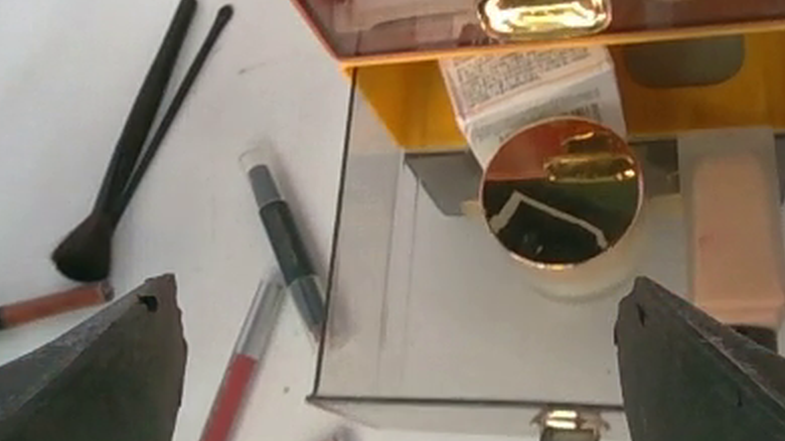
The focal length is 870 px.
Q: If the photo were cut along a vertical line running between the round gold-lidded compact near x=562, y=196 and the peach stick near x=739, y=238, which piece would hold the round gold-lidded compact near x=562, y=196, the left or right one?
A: left
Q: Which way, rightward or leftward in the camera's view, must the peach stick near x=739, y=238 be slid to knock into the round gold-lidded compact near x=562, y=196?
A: leftward
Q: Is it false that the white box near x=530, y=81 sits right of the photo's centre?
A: no
